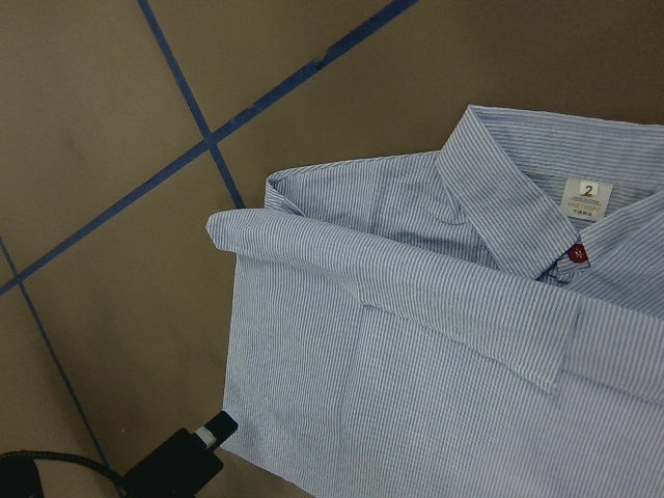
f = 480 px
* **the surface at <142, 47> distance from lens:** 43.9 cm.
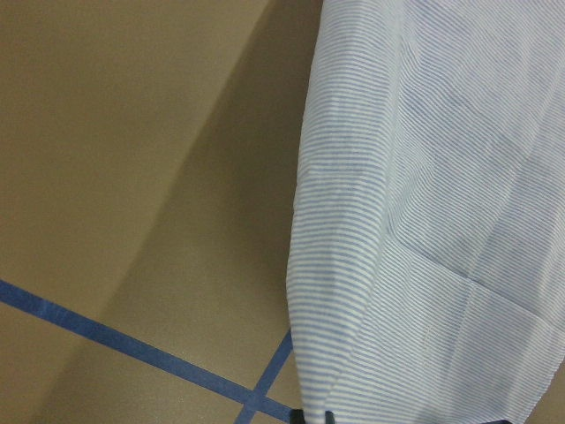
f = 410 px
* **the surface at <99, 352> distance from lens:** 22.4 cm.
